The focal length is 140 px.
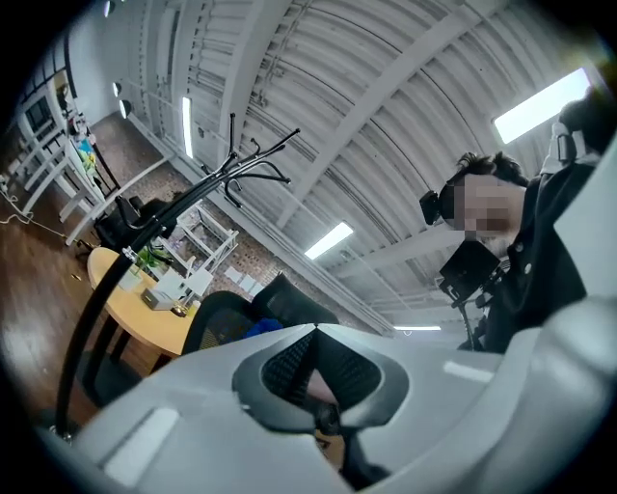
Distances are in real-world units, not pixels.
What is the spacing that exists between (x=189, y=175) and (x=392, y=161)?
4.086 m

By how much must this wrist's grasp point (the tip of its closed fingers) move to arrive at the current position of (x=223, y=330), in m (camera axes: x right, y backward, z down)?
(-0.217, -0.173, 0.135)

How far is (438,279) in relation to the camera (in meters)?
1.927

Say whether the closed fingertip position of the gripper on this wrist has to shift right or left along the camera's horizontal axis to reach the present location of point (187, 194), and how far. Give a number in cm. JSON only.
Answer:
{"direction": "left", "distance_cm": 40.6}

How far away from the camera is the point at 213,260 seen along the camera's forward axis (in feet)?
7.545

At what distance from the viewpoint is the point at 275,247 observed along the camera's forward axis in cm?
314.1

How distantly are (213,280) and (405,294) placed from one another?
12.694ft

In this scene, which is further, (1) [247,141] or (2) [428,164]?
(1) [247,141]

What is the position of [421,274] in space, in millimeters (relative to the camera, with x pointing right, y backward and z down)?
(1998, -2300, 455)

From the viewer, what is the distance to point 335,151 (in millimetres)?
1417

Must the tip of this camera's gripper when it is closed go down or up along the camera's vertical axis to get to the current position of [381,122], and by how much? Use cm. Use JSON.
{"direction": "up", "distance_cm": 139.3}

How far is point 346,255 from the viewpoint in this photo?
7.449 feet

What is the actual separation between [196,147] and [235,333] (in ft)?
13.488

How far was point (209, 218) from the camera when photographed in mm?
2186

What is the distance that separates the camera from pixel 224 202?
289.3 centimetres

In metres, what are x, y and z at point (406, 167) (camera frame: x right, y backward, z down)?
(1.063, -1.365, -0.939)

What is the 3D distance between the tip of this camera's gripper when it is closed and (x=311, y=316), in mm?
400

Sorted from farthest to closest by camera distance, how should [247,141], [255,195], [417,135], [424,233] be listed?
[255,195] > [247,141] > [424,233] > [417,135]

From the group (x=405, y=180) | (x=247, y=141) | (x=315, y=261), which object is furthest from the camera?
(x=315, y=261)

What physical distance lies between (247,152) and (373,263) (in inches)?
118.67

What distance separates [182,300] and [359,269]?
9.046 feet

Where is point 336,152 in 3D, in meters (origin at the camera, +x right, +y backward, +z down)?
(0.270, -1.457, -1.093)

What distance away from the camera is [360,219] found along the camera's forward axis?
2.203m

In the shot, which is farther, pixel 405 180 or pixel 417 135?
pixel 405 180

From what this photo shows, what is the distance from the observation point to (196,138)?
2.185 metres

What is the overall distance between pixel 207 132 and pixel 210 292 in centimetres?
305.3

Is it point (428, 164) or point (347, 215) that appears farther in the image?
point (347, 215)
